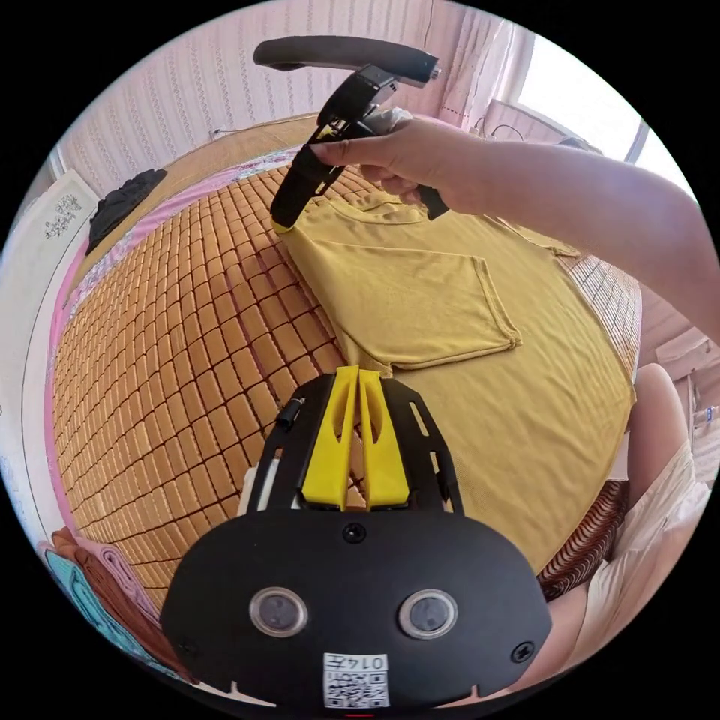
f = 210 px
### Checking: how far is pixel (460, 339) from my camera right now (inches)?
7.9 in

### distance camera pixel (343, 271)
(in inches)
8.7 in

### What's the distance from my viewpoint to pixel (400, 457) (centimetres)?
7.2 cm

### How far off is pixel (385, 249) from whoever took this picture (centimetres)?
23.7 cm

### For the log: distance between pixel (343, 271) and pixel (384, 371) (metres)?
0.122 m

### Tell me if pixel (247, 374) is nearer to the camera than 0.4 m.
Yes

